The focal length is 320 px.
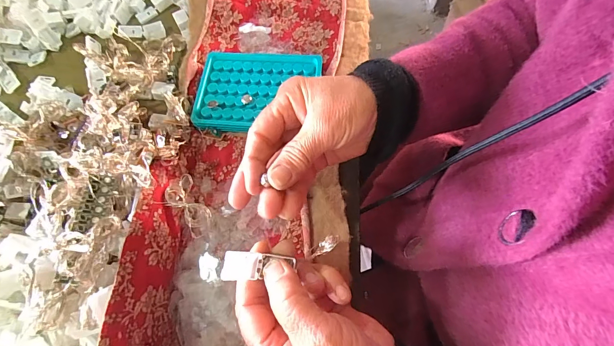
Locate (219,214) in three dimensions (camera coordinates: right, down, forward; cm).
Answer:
(-8.7, 4.1, 31.6)

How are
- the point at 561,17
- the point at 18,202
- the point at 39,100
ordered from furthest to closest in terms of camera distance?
the point at 39,100, the point at 18,202, the point at 561,17

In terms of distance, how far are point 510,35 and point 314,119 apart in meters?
0.20

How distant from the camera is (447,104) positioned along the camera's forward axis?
276 millimetres

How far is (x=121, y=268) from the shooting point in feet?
0.79

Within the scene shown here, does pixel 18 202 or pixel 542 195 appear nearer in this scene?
pixel 542 195

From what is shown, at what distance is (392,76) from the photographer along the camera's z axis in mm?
241

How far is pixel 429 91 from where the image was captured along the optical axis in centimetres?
26.3

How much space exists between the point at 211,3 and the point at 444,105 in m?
0.31

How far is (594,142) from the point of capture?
158mm

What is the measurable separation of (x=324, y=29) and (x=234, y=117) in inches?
6.63

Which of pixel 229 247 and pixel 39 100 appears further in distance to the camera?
pixel 39 100

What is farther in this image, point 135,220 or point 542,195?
point 135,220

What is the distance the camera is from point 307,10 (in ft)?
1.36

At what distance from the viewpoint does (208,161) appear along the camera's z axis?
0.34 meters

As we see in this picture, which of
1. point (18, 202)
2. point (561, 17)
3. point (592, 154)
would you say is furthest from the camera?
point (18, 202)

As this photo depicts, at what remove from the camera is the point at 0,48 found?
400 millimetres

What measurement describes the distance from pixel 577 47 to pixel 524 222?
123mm

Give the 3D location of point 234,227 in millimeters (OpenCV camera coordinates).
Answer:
(-71, 53, 311)

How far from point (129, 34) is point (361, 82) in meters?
0.34

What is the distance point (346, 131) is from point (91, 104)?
25.6 centimetres

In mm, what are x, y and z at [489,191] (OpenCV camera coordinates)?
(151, 15, 271)

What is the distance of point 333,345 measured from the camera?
0.607 ft
